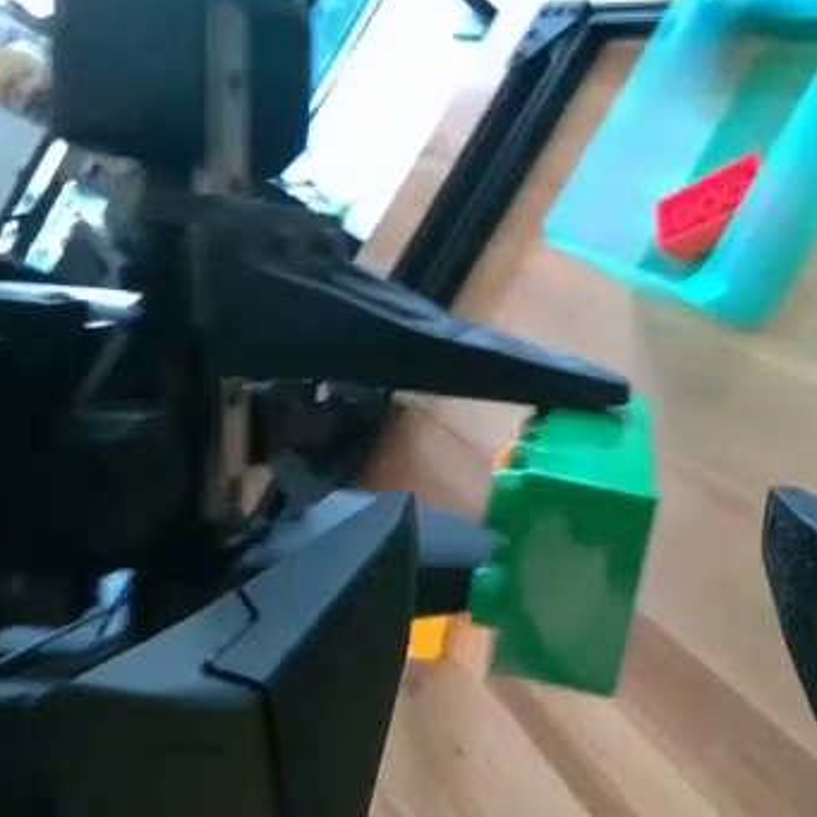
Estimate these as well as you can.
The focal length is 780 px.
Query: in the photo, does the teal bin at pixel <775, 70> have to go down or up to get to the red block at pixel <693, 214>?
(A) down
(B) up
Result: (A)
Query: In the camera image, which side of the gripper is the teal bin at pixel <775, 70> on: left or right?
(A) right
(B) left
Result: (A)
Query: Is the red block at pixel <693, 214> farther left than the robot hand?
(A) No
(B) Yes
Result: (A)
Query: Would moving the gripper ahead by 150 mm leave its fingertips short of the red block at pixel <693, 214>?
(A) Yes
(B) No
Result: (A)
